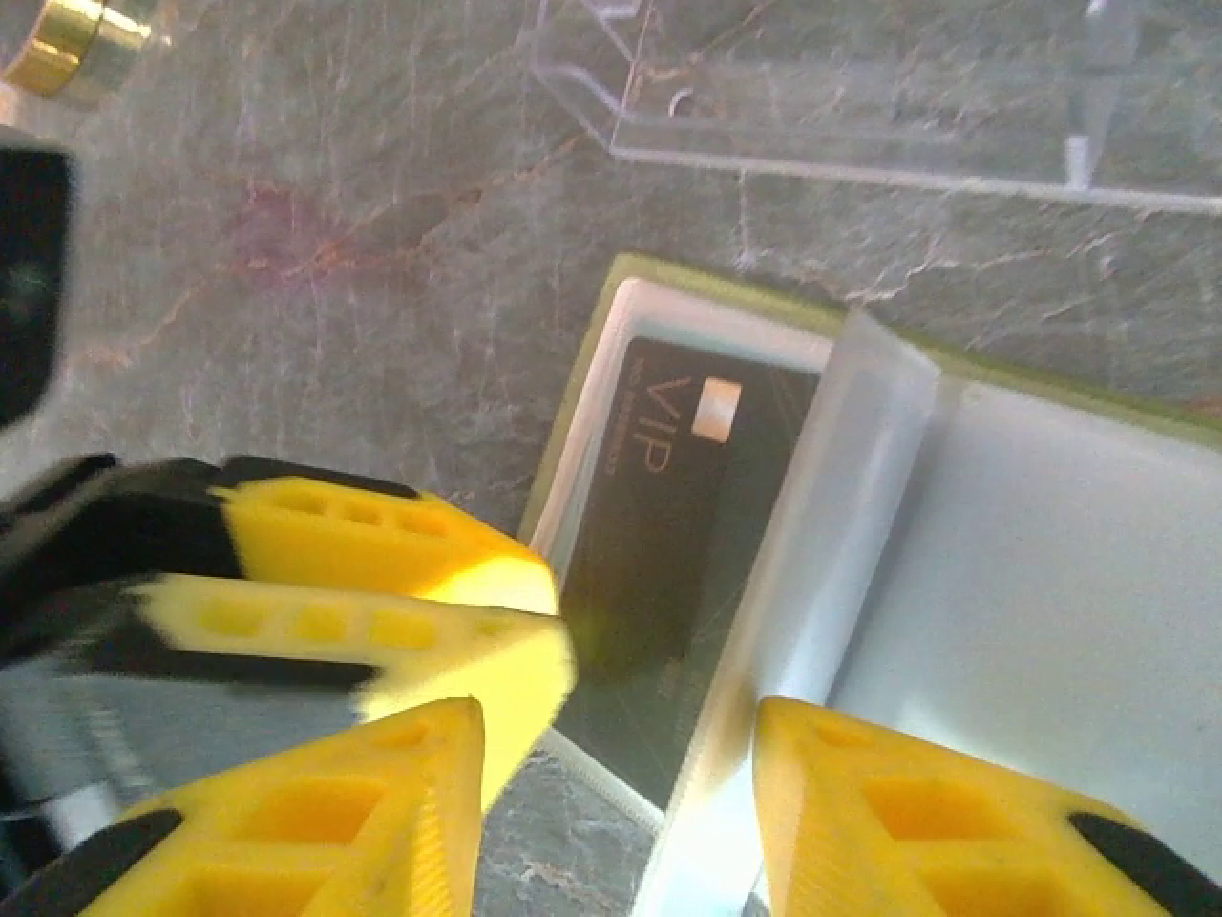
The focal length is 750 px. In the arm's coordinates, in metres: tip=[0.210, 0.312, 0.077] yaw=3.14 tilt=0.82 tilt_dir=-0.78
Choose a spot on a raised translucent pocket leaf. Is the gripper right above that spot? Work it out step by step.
Raised translucent pocket leaf: at (841, 535)
Where the gripper would land: (711, 699)
Offset right in the image ≈ 0.014 m
Offset up in the image ≈ 0.024 m
Image right, in the arm's axes = (cos(yaw), sin(yaw)) = (cos(3.14), sin(3.14)) = (-1.000, 0.002)
Image up, in the arm's axes = (-sin(yaw), cos(yaw)) = (-0.002, -1.000)
Move = offset right · image right + offset up · image up = 0.014 · (-1.000, 0.002) + 0.024 · (-0.002, -1.000) = (-0.014, -0.024) m
Goal = tip + move = (0.210, 0.312) + (-0.014, -0.024) = (0.196, 0.288) m
Distance to move = √((-0.014)² + (-0.024)²) = 0.028 m
Lined up (within 0.02 m)? 0.028 ≥ 0.02, so no
